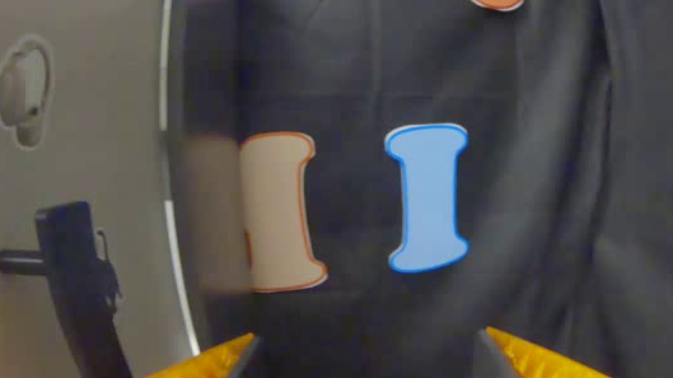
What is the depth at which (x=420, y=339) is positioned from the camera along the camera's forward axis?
0.82 meters

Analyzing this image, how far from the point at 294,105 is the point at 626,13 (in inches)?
32.36

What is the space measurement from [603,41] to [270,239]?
0.93m

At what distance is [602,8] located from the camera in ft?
2.57

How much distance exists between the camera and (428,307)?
814 mm

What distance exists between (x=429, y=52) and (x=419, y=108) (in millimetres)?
131

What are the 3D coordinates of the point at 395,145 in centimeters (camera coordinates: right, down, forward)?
(10.8, -9.1, 75.3)

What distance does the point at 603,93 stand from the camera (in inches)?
32.02

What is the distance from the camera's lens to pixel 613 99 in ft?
2.63

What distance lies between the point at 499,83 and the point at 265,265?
24.56 inches

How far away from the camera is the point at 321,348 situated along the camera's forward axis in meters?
0.79

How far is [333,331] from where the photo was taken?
785 millimetres

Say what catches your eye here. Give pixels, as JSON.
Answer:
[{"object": "black handle", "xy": [75, 295]}]

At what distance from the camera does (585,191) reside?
84.4cm

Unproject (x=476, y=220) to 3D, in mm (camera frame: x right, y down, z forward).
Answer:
(288, 77, 812)
